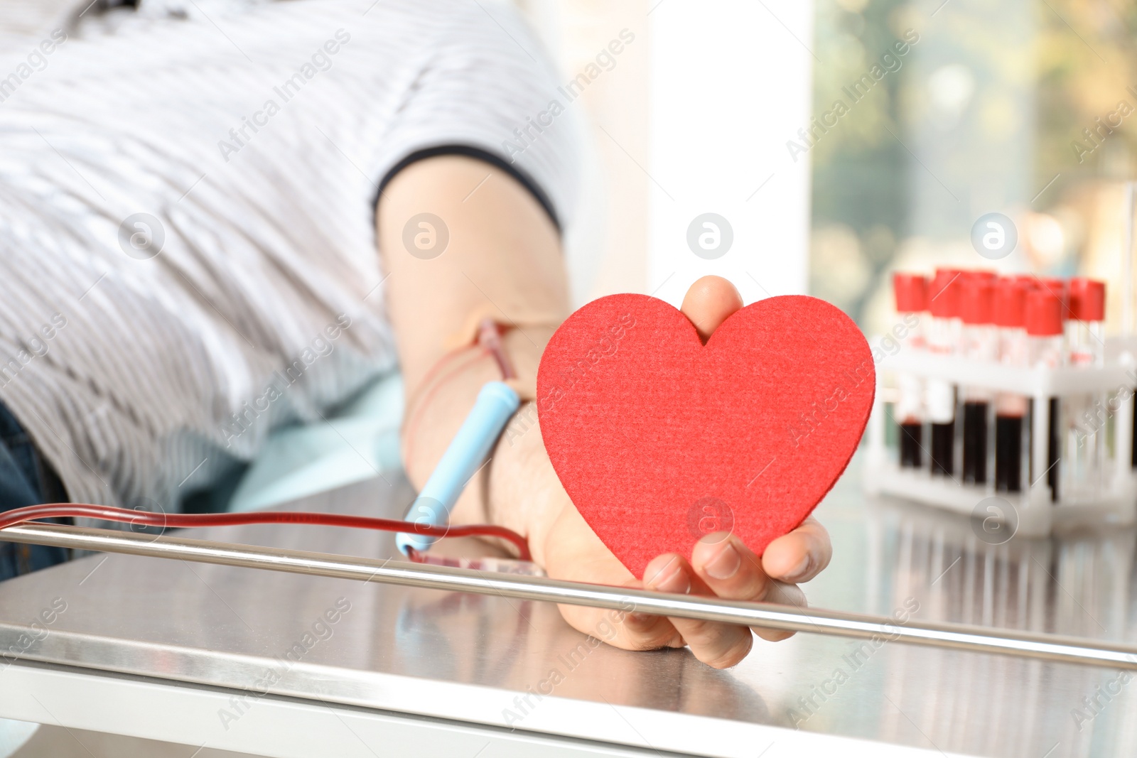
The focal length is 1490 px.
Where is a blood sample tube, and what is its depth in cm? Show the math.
Position in the image: (1086, 405)
Opposite edges: (1086, 280), (1086, 496)
Size in pixels = 496 - 280 = 216 px
Real size ≈ 10.9 cm
Distance from the camera = focal length · real size / size in pixels = 1490 · 10.9 / 216 = 75.2 cm
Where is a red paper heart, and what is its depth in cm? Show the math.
Position in the image: (701, 420)
Opposite edges: (546, 440), (873, 394)
Size in pixels = √((873 - 546)² + (440 - 394)²) = 330 px
Real size ≈ 12.1 cm
Distance from the camera = focal length · real size / size in pixels = 1490 · 12.1 / 330 = 54.6 cm
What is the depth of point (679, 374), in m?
0.548
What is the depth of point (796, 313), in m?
0.538
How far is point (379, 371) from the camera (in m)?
1.032
